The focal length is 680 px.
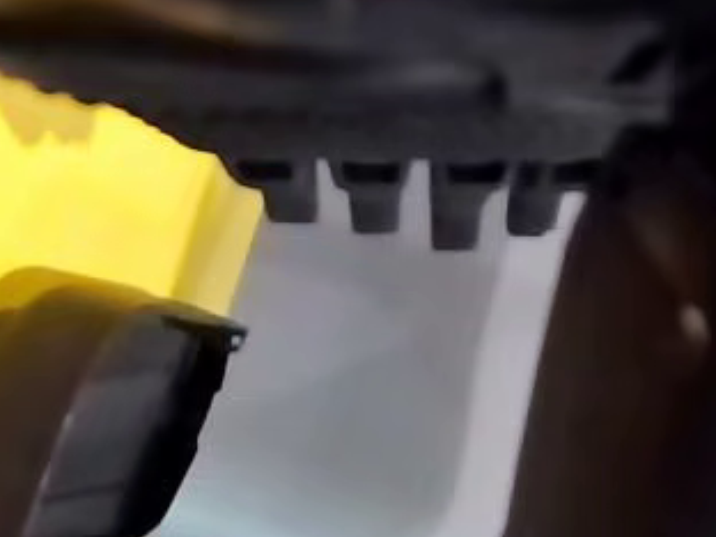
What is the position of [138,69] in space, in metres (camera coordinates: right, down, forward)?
(-0.017, -0.015, 0.057)

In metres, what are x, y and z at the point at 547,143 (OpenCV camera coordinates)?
(0.018, -0.012, 0.064)

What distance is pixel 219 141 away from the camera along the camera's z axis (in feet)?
0.25

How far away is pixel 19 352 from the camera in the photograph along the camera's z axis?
0.21 m

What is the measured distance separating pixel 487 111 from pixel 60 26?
33 millimetres

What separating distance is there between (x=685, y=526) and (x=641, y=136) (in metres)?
0.03

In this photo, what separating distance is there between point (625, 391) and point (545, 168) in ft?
0.13

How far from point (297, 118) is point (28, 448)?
0.17m

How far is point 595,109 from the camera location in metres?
0.05

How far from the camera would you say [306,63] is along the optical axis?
2.07 inches

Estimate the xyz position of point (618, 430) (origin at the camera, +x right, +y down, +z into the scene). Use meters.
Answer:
(0.019, 0.012, 0.048)

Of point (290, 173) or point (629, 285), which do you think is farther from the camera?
point (290, 173)

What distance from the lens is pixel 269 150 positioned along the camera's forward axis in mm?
79

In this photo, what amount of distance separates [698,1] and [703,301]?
0.065 ft

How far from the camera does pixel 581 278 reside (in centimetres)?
5.6

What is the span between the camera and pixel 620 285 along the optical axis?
1.94 inches

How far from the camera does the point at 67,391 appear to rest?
0.20m

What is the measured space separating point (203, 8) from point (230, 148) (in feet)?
0.10

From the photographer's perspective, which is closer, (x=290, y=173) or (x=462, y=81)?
(x=462, y=81)

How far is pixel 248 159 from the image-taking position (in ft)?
0.29

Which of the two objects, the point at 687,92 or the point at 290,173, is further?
the point at 290,173
